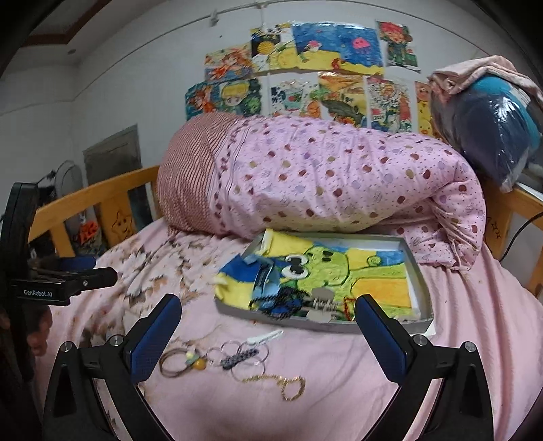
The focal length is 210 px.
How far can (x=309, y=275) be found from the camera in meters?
0.394

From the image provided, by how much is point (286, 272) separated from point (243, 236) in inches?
6.80

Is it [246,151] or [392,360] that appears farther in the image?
[246,151]

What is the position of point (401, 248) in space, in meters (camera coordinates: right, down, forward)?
(0.300, 0.027, 0.399)

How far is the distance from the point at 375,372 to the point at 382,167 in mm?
351

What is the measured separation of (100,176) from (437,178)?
2203 millimetres

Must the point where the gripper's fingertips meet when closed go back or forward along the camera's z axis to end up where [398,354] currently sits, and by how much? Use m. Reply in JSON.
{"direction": "back", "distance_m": 0.071}

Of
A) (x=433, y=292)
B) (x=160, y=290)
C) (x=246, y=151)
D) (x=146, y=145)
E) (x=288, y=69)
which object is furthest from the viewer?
(x=146, y=145)

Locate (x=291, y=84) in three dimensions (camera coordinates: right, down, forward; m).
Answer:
(0.130, -0.817, 0.901)

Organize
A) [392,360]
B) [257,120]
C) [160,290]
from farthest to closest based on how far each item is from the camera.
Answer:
[257,120] > [160,290] > [392,360]

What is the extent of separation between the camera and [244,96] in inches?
38.33

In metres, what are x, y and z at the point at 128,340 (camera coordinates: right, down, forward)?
(-0.056, 0.042, 0.063)

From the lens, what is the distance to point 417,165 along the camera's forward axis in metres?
0.313

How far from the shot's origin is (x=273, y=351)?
0.831 ft

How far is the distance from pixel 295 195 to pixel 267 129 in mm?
249

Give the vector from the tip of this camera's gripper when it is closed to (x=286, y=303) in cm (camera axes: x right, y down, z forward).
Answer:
(2.9, 7.2, 19.4)

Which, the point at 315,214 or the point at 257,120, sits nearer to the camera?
the point at 315,214

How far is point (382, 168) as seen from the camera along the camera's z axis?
13.60 inches

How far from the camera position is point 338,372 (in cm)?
20.8

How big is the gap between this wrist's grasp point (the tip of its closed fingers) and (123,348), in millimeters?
91

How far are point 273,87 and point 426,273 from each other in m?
1.107

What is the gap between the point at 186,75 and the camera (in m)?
0.956

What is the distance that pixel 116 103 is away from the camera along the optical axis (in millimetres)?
1099

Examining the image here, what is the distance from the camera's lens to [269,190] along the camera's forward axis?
0.439m

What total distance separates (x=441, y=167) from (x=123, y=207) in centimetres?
83.3

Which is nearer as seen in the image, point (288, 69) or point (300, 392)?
point (300, 392)

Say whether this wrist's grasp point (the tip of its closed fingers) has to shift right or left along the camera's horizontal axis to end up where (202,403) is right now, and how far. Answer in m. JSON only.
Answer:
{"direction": "left", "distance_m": 0.078}
